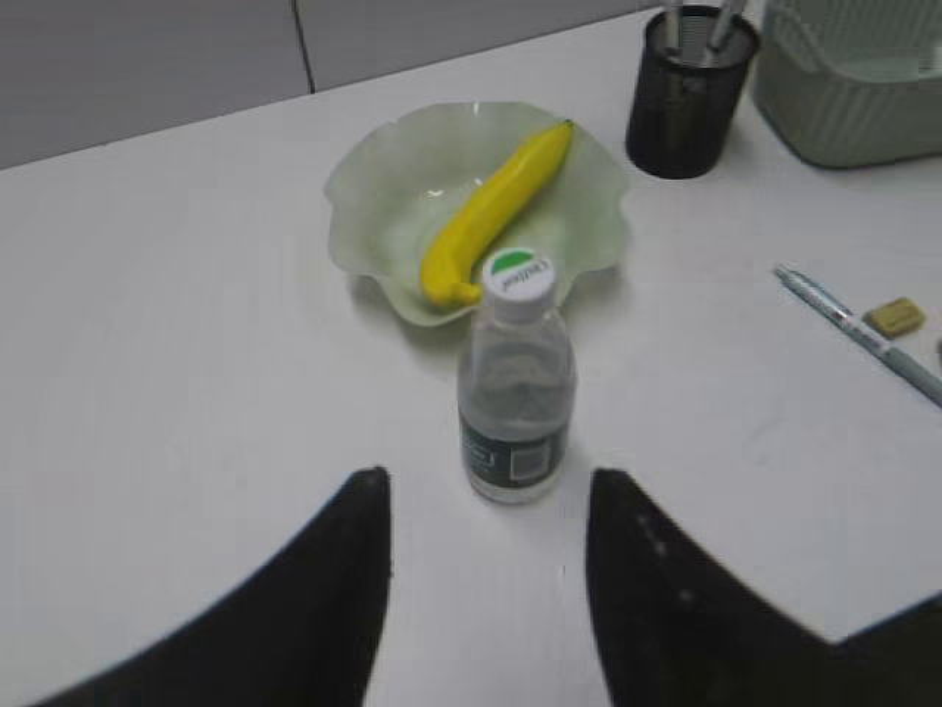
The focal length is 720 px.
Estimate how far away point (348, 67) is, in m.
0.65
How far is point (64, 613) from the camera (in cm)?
38.2
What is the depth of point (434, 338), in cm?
48.3
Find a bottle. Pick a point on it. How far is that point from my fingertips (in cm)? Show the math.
Where the fingertips would meet: pixel (487, 541), depth ≈ 12.0 cm
Bottle: pixel (514, 389), depth ≈ 32.6 cm
Ahead = object depth - fingertip depth = 32.6 - 12.0 = 20.6 cm
Right of the fingertips ≈ 1.7 cm
Down from the fingertips ≈ -0.7 cm
Distance = sqrt(ahead^2 + right^2 + down^2) = sqrt(20.6^2 + 1.7^2 + (-0.7)^2) = 20.7 cm
